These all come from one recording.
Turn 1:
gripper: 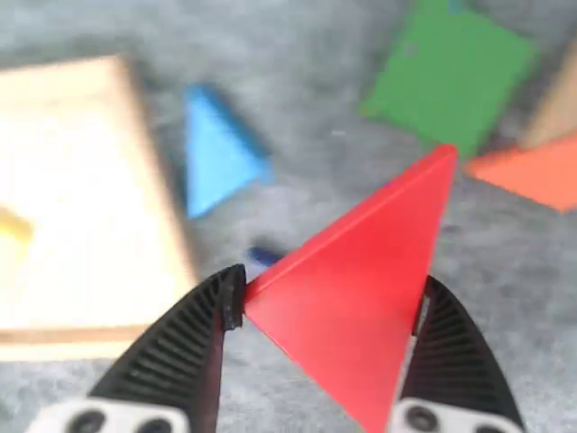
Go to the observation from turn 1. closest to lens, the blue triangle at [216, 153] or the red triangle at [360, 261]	The red triangle
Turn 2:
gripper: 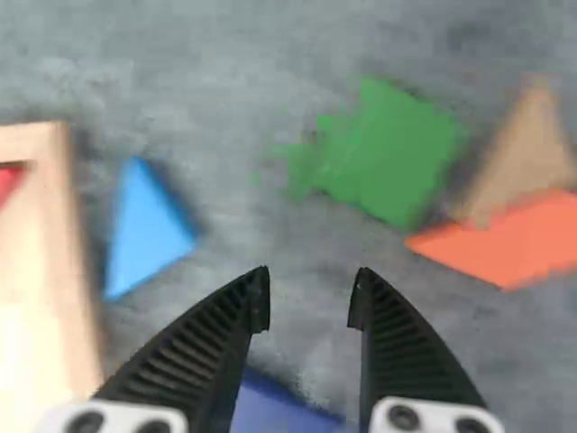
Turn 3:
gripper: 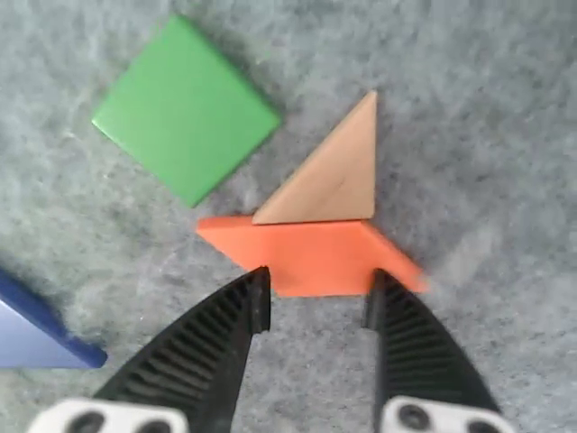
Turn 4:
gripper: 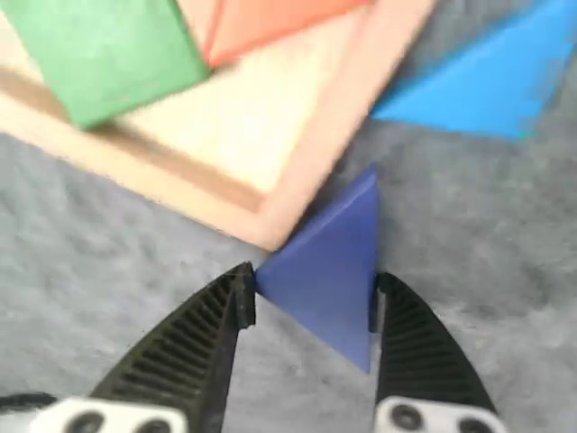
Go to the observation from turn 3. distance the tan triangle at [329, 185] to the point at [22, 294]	11.5 cm
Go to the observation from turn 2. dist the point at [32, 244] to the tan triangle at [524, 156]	16.5 cm
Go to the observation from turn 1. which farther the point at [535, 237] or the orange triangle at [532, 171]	The point at [535, 237]
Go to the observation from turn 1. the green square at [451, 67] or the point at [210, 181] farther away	The point at [210, 181]
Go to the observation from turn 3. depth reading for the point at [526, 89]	11.6 cm
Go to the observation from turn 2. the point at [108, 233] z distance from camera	14.2 cm
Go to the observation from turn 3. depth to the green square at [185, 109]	11.2 cm
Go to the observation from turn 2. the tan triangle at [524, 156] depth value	13.2 cm
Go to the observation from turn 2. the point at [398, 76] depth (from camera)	13.3 cm
